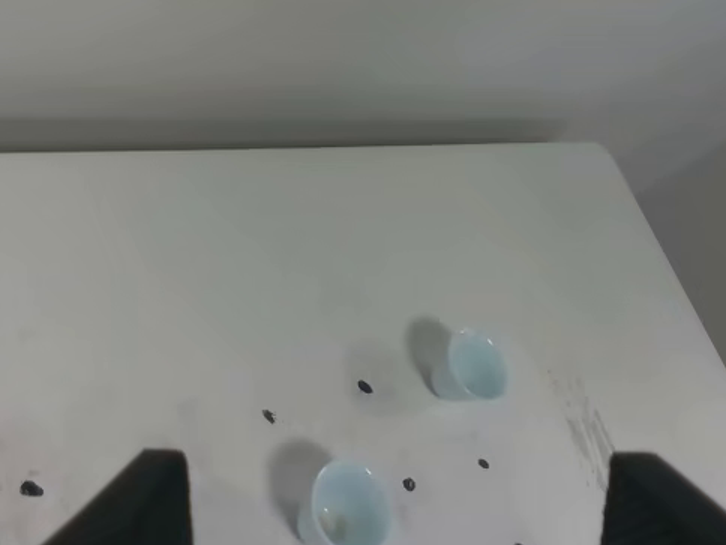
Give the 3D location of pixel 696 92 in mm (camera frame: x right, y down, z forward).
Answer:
(425, -230, 1158)

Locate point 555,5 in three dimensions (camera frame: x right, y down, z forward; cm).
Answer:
(16.5, -22.9, 77.8)

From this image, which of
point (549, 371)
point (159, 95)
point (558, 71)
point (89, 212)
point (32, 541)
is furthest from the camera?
point (558, 71)

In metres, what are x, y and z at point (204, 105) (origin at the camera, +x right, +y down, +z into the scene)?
(-0.119, -0.125, 0.686)

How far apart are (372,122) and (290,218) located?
0.666 ft

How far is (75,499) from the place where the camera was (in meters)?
0.480

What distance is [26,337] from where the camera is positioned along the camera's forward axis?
1.650 feet

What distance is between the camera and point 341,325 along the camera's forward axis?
651 mm

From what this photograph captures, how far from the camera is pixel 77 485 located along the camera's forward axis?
0.484 meters

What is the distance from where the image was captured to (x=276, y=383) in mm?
593

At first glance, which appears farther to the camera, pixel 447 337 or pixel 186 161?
pixel 447 337

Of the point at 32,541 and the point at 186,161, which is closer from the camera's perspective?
the point at 32,541

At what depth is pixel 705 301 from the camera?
4.787 ft

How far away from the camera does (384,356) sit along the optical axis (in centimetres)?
66.2

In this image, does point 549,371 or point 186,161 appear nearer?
point 186,161

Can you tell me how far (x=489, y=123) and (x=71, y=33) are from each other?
512 mm

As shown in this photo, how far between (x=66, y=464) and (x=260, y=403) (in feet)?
0.430

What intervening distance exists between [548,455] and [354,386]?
190 mm

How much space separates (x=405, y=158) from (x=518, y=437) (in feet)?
0.836

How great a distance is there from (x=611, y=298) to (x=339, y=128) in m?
0.314

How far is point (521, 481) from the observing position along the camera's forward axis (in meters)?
0.693

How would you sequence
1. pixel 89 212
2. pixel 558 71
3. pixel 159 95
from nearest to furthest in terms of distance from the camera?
pixel 89 212, pixel 159 95, pixel 558 71

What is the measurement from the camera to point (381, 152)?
77.2 cm
